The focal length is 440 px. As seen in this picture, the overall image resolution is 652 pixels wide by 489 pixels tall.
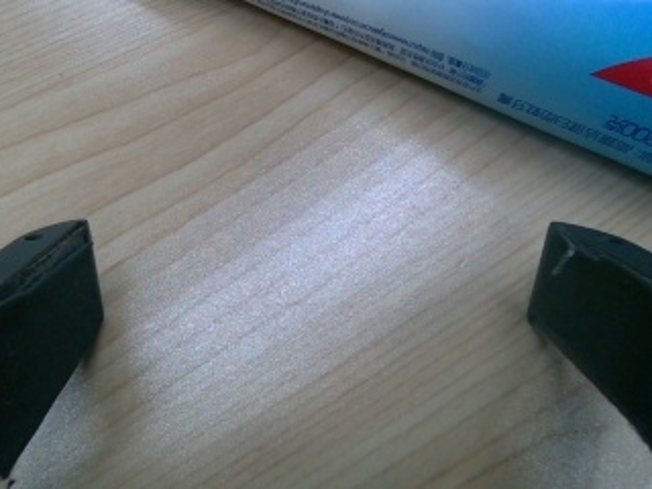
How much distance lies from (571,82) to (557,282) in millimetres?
49

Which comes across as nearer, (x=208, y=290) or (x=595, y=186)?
(x=208, y=290)

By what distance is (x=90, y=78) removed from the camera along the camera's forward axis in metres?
0.117

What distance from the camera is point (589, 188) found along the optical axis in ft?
0.395

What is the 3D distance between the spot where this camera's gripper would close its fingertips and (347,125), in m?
0.035

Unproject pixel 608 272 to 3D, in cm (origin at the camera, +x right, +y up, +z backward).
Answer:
(4.3, -0.4, -7.1)

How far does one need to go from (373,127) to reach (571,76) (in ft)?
0.150

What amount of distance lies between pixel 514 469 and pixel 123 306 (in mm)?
89

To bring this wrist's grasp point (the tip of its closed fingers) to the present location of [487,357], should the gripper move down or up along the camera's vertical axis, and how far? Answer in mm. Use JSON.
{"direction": "down", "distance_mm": 23}

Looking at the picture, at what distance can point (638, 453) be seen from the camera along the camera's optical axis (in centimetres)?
9.7

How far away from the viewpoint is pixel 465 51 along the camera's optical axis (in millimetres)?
109

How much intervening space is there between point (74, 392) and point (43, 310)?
33mm

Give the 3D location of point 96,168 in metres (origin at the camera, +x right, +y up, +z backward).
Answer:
(-0.058, 0.019, -0.107)

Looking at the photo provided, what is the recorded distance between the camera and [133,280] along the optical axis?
0.320 ft

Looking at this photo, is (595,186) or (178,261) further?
(595,186)

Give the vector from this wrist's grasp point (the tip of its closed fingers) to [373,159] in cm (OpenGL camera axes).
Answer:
(1.2, 2.4, -0.4)

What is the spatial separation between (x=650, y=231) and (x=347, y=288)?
0.259ft

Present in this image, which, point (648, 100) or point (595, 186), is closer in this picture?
point (648, 100)

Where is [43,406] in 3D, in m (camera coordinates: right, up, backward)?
(-0.044, -0.025, -0.065)

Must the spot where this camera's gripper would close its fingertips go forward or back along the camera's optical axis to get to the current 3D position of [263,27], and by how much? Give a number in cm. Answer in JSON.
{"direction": "forward", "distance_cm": 1.8}

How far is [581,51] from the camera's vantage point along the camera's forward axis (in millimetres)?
100

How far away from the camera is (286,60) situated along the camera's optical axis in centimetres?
12.6

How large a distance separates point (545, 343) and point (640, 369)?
1.36 inches

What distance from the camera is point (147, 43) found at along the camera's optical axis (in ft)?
0.406

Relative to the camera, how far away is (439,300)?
10.4 centimetres
